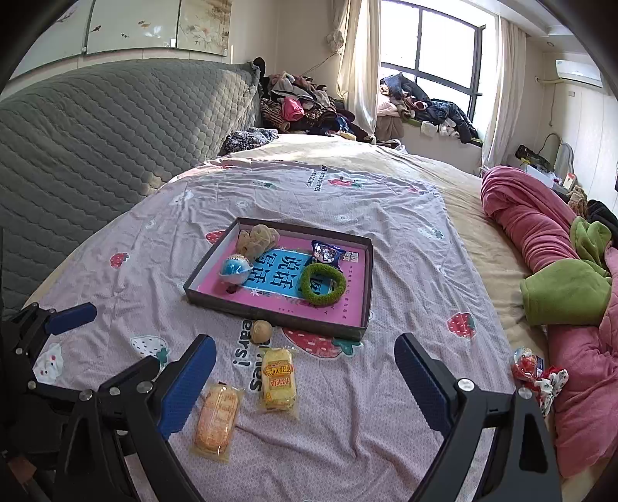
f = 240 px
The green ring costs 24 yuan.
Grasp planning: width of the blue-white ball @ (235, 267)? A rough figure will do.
2 inches

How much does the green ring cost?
24 yuan

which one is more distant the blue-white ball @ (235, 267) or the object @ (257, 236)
the object @ (257, 236)

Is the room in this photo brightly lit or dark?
Brightly lit

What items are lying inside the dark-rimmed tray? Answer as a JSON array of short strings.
["beige plush toy", "blue and white ball-shaped object", "dark blue packet", "green ring"]

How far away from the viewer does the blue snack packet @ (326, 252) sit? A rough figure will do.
18 inches

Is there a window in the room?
Yes

